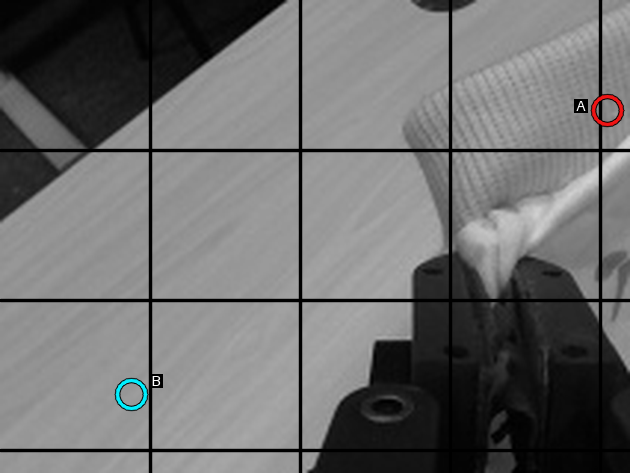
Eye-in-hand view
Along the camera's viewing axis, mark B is 30.7 centimeters out.
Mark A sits 10.2 centimeters from the camera.
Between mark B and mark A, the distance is 26.1 centimeters.
